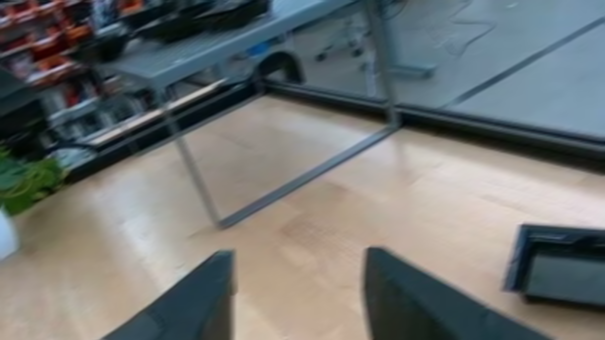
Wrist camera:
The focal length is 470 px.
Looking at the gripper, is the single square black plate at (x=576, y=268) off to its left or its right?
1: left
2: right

2

